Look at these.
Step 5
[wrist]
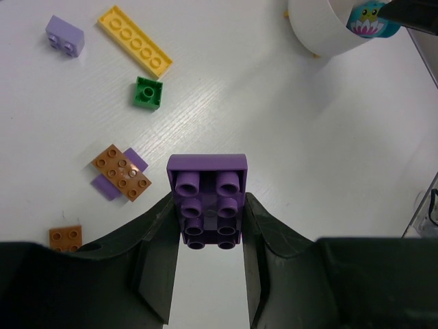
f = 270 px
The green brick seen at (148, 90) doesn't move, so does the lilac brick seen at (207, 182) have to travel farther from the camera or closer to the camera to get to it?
Farther
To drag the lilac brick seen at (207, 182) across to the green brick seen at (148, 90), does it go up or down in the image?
Up
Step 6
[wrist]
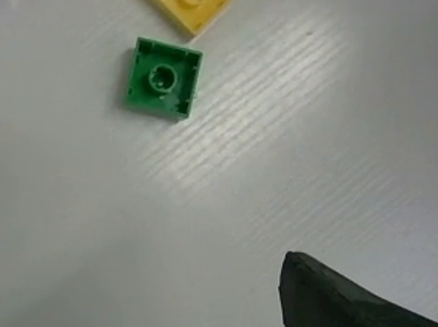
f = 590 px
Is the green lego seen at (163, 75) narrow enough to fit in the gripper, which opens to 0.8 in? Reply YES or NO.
NO
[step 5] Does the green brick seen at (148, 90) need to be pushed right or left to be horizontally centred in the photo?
Right
